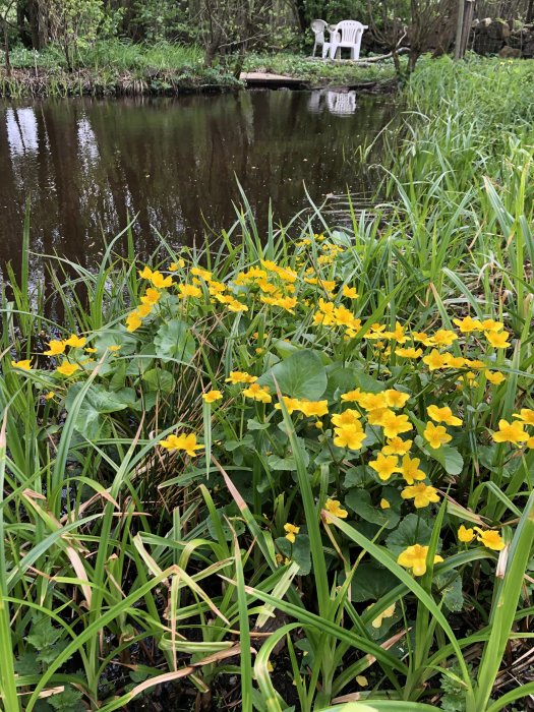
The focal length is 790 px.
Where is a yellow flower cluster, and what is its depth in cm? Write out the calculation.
Location: (481, 537)
Endpoints: (458, 531), (503, 543)
Apparent size = √((503 - 458)² + (543 - 531)²) = 47 px
Actual size ≈ 4.9 cm
Distance from the camera = focal length · actual size / apparent size = 790 · 4.9 / 47 = 82.4 cm
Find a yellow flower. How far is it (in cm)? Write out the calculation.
Location: (416, 558)
Endpoints: (397, 558), (442, 559)
Apparent size = √((442 - 397)² + (559 - 558)²) = 45 px
Actual size ≈ 4.6 cm
Distance from the camera = focal length · actual size / apparent size = 790 · 4.6 / 45 = 80.8 cm
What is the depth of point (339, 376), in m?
0.907
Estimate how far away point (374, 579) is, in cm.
84.7
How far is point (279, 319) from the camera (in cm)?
100.5
